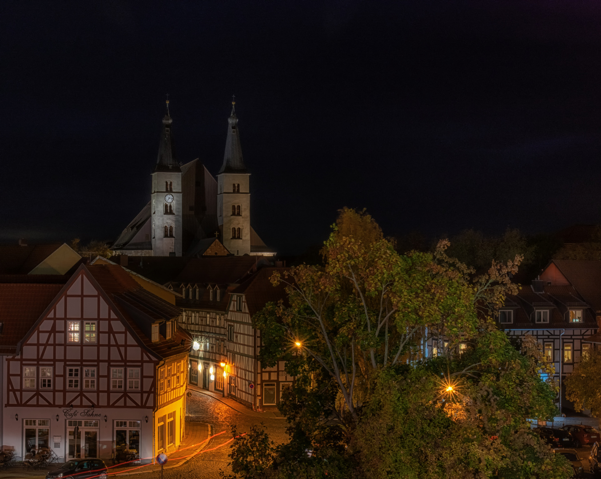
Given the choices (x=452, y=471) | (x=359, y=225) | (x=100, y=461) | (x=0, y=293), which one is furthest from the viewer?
(x=359, y=225)

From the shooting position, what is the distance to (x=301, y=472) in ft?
75.7

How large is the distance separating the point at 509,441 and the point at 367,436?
15.0 feet

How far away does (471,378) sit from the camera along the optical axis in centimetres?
2714

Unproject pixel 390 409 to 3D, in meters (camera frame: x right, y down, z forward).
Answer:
(2.65, 5.03, 22.91)

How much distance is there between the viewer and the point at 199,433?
46594mm

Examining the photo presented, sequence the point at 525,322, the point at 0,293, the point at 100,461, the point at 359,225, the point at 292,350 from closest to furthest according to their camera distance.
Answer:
1. the point at 292,350
2. the point at 100,461
3. the point at 0,293
4. the point at 525,322
5. the point at 359,225

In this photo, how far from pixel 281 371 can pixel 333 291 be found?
31.4 meters

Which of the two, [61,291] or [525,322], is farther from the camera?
[525,322]

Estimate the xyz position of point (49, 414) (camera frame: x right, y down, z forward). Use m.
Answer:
(-13.01, 9.12, 40.25)

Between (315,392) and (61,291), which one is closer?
(315,392)

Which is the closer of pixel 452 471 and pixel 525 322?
pixel 452 471

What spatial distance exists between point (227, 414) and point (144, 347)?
49.2 feet

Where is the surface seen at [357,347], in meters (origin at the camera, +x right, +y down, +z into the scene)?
(2.02, 3.83, 27.31)

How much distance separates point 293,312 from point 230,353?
36.1m

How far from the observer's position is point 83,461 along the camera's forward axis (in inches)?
1382

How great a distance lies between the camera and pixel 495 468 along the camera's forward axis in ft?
77.7

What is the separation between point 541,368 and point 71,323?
25.1 metres

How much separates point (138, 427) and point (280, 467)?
1854 centimetres

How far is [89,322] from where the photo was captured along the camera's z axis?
4050 cm

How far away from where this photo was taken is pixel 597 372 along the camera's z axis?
4281cm

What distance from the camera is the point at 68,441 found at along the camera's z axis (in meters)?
39.9

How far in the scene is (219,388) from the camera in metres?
64.9
